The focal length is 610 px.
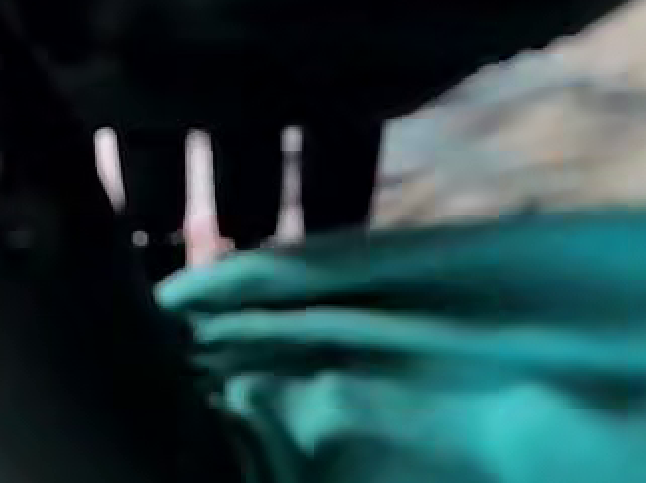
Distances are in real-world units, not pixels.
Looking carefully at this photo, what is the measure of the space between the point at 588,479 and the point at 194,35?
0.08 metres

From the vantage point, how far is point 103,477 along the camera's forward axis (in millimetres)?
65

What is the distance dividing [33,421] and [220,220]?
79 mm

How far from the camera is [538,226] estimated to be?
0.328ft

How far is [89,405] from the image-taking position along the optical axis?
62 millimetres

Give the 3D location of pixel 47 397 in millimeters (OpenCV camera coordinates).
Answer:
(-28, 16, 58)

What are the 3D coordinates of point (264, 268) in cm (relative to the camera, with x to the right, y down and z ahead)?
(-1.1, 0.5, 10.8)

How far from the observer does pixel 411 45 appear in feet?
0.23

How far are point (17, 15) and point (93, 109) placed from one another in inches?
0.74

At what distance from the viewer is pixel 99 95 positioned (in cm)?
7.0

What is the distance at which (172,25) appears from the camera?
2.37 inches

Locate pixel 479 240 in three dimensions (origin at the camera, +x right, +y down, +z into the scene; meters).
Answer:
(0.024, 0.000, 0.099)

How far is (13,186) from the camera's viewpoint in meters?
0.05

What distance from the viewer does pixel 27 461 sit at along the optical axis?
6.0 cm

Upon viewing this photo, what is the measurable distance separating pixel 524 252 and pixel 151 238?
7.6cm

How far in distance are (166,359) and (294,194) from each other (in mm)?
70

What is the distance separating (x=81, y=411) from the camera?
6.1cm
